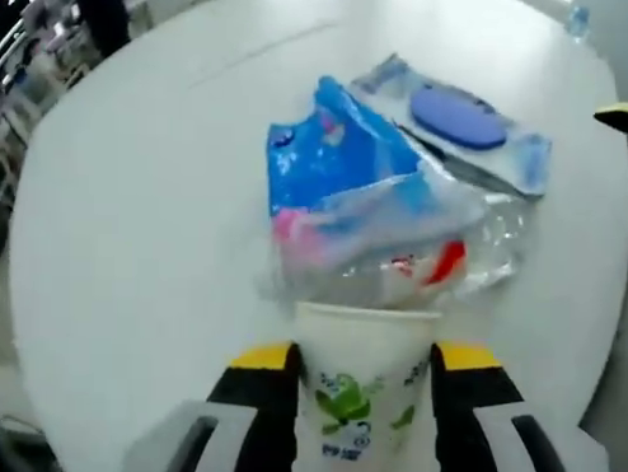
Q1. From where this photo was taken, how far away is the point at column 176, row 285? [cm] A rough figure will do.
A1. 19 centimetres.

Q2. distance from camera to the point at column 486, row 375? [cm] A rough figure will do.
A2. 7 centimetres.

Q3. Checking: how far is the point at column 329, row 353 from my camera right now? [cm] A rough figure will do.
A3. 10 centimetres.

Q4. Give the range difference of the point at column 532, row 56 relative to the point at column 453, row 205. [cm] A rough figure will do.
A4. 23 centimetres.

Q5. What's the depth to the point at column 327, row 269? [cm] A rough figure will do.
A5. 12 centimetres.

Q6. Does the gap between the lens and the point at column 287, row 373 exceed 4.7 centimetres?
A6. Yes.

